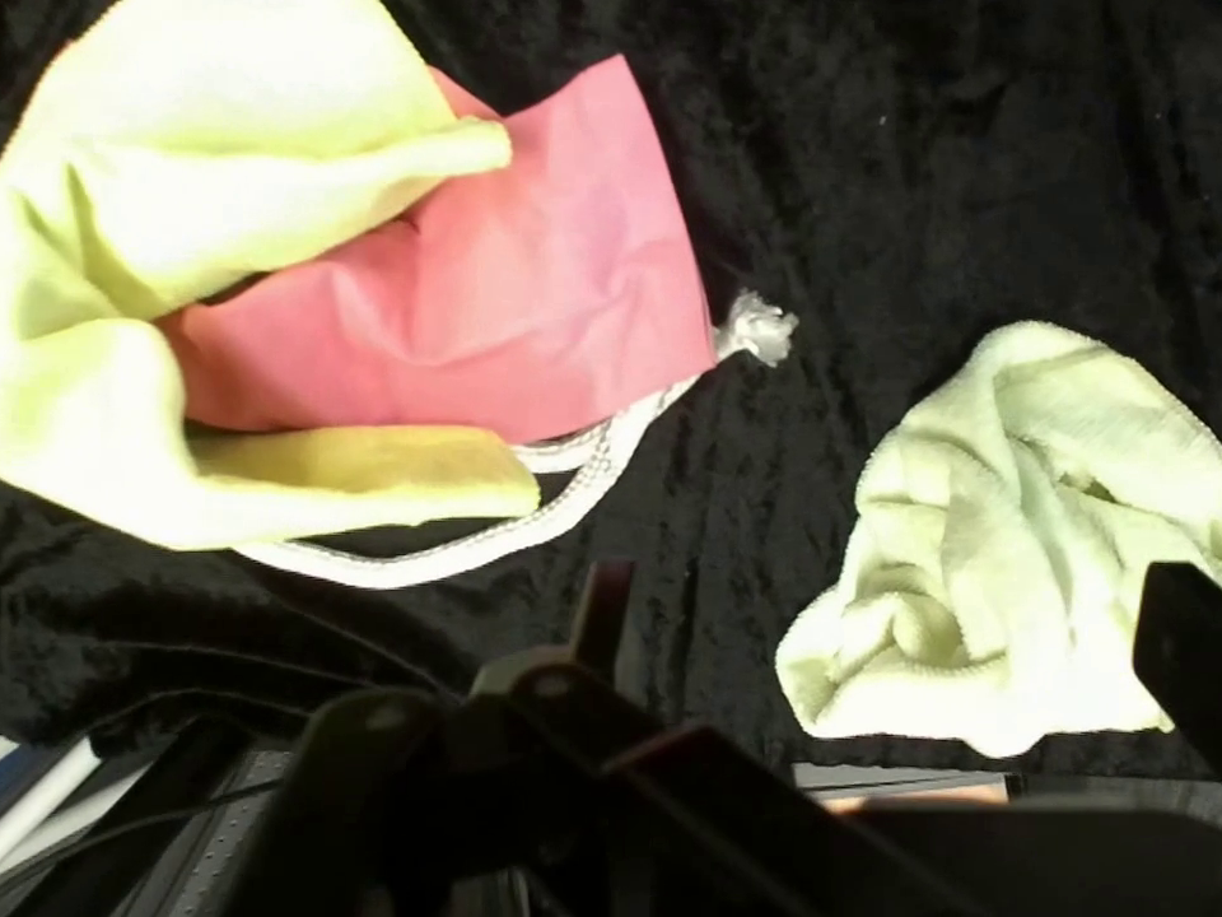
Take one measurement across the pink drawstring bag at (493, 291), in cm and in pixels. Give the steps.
Physical size ≈ 17.5 cm
Edges: (214, 424), (679, 204)
Size in the image = √((679 - 214)² + (424 - 204)²) = 514 px
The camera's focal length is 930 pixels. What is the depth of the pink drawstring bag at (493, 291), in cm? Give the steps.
Distance from the camera = focal length · physical size / size in the image = 930 · 17.5 / 514 = 31.7 cm
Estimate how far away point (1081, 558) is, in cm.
31.3
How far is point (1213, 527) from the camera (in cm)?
33.8
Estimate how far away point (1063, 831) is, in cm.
9.2
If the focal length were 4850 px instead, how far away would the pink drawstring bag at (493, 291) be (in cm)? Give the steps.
Distance from the camera = focal length · physical size / size in the image = 4850 · 17.5 / 514 = 165.1 cm
